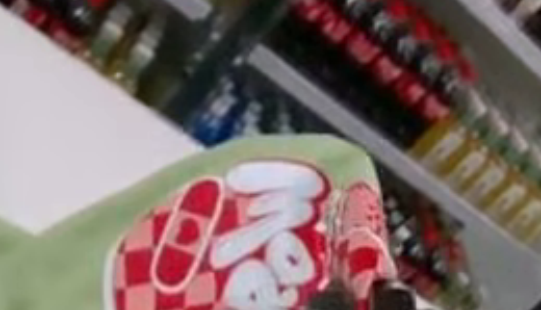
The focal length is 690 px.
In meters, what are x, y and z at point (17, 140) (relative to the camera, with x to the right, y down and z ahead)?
(-0.154, -0.009, 0.433)

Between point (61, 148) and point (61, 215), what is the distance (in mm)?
63

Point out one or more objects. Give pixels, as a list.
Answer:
- red-and-white checkered chest logo (240, 261)

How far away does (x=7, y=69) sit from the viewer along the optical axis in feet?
1.578

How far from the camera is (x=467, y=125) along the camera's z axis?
1451 millimetres

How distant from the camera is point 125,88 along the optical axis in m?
1.337

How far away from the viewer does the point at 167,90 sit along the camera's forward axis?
1275 mm

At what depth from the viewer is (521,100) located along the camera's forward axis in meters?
1.813

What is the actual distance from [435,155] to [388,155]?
12.6cm

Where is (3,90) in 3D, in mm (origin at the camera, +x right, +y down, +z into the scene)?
(-174, -43, 461)

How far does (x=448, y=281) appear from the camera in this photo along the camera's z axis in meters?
1.612

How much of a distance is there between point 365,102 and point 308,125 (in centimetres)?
21.7

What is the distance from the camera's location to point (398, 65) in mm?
1382

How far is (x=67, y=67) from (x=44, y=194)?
6.24 inches

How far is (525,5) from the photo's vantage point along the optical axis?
1365 mm
